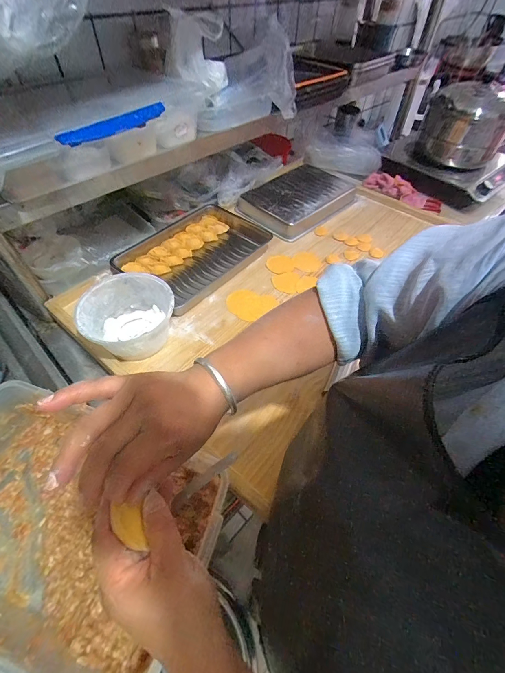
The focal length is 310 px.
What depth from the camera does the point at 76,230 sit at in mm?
879

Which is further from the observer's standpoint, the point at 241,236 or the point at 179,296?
the point at 241,236

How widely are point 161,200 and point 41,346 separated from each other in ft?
1.638

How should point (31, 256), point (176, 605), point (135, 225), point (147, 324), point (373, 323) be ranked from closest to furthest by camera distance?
point (176, 605), point (373, 323), point (147, 324), point (31, 256), point (135, 225)

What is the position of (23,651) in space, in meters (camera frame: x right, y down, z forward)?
(-0.225, 0.309, 0.300)

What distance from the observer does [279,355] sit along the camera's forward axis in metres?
0.292

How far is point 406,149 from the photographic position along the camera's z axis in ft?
3.459

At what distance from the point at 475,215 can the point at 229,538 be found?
1.267m

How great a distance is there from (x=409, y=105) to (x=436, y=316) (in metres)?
1.651

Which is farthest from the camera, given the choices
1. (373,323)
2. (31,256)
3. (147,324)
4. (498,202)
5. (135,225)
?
(498,202)

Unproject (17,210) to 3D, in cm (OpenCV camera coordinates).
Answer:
(-40.0, -21.5, 51.9)

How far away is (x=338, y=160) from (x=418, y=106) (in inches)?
28.56

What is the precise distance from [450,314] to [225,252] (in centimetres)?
64.0

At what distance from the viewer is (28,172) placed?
48.4 centimetres

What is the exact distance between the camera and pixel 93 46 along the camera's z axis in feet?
2.334

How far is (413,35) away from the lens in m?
0.920

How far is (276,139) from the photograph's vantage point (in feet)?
3.647

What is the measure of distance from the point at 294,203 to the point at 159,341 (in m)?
0.571

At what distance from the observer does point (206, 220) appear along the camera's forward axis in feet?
2.720

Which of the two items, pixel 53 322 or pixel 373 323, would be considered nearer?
pixel 373 323

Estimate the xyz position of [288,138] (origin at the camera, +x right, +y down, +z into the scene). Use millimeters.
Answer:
(132, -725, 1120)

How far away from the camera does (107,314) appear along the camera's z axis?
0.608 metres

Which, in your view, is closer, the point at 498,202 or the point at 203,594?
the point at 203,594
